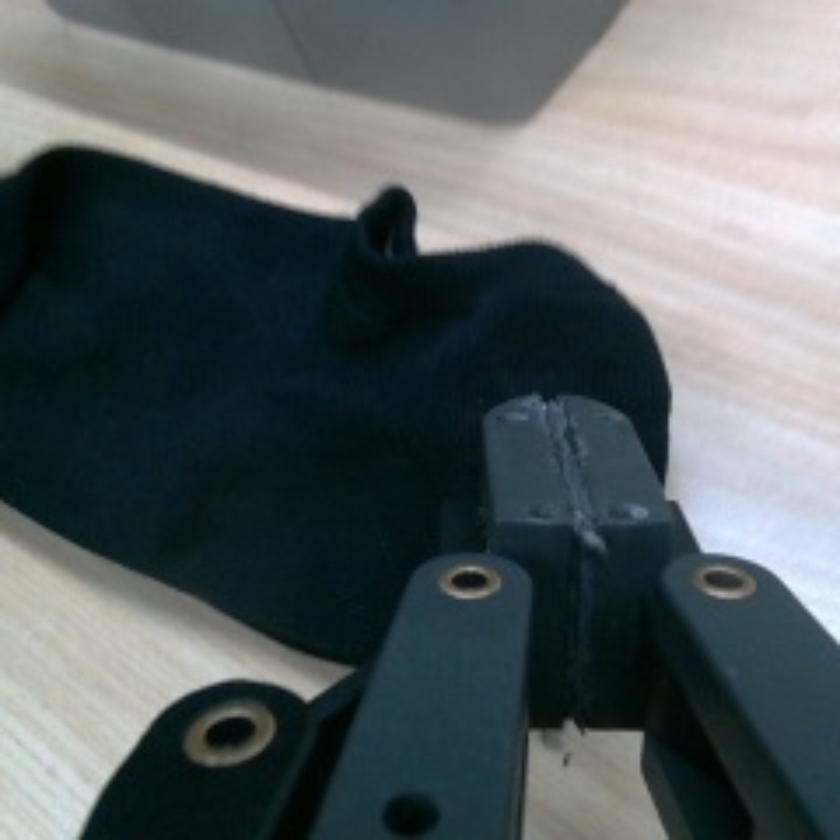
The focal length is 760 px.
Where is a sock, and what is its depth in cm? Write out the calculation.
Location: (222, 421)
Edges: (171, 581), (345, 222)
Apparent span = sqrt((345 - 171)^2 + (581 - 222)^2) = 399 px
Real span ≈ 9.2 cm
Depth = focal length * real span / apparent span = 760 * 9.2 / 399 = 17.5 cm
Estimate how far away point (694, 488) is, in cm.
14.1
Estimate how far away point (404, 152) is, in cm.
20.7
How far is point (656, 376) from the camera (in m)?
0.14
